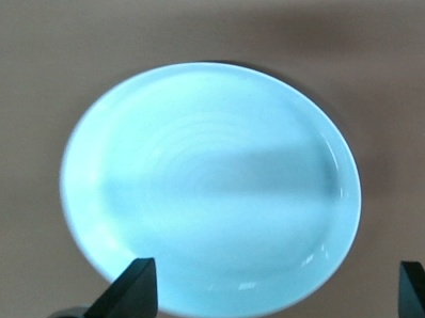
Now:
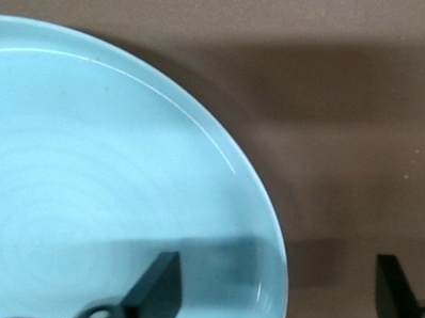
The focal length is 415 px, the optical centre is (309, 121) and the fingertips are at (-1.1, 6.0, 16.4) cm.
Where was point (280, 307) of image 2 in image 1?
[356, 202]
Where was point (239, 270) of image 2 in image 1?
[329, 185]
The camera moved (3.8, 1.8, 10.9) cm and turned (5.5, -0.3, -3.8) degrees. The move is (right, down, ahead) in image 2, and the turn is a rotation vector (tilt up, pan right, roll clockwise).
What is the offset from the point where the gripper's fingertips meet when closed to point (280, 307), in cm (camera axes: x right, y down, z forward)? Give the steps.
Same point in image 1: (356, 202)
Lens distortion: small
Without the rotation = (356, 202) rotated by (-5.5, 0.3, 3.8) degrees = (352, 247)
Parallax in x = 352 − 280 = 72 px
Pixels from centre = 352 − 309 = 43 px
Depth = (focal length × move right − pixels from centre × move ahead) ÷ parallax = (415 × 3.8 − 43 × 10.9) ÷ 72 = (1577 − 468.7) ÷ 72 = 1108.3 ÷ 72 = 15.4 cm
Right of the camera = (x − centre x) × depth ÷ focal length = (280 − 309) × 15.4 ÷ 415 = -1.1 cm
Down from the camera = (y − centre y) × depth ÷ focal length = (307 − 121) × 15.4 ÷ 415 = 6.9 cm
Offset = (right, down, depth) − fingertips = (-1.1, 6.9, 15.4) − (-1.1, 6.0, 16.4) = (0.0, 0.9, -1.0) cm
Is that point where the fingertips would close? yes
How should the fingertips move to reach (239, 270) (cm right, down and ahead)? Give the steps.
Same point in image 1: (329, 185)
Lens distortion: small
Without the rotation = (329, 185) rotated by (-5.5, 0.3, 3.8) degrees = (326, 228)
Parallax in x = 326 − 239 = 87 px
Pixels from centre = 326 − 309 = 17 px
Depth = (focal length × move right − pixels from centre × move ahead) ÷ parallax = (415 × 3.8 − 17 × 10.9) ÷ 87 = (1577 − 185.3) ÷ 87 = 1391.7 ÷ 87 = 16.0 cm
Right of the camera = (x − centre x) × depth ÷ focal length = (239 − 309) × 16.0 ÷ 415 = -2.7 cm
Down from the camera = (y − centre y) × depth ÷ focal length = (270 − 121) × 16.0 ÷ 415 = 5.7 cm
Offset = (right, down, depth) − fingertips = (-2.7, 5.7, 16.0) − (-1.1, 6.0, 16.4) = (-1.6, -0.3, -0.4) cm
Is that point where the fingertips would close? yes
